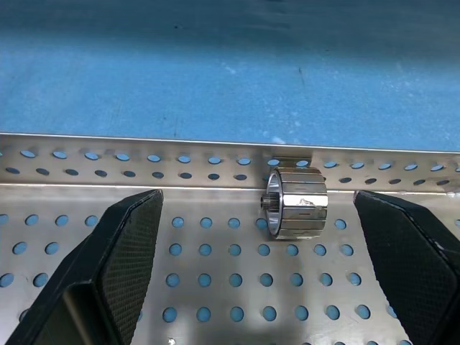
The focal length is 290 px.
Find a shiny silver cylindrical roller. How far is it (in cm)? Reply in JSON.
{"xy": [295, 201], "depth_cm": 12.5}
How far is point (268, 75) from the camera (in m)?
0.217
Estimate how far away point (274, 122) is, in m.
0.187
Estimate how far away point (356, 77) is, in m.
0.226
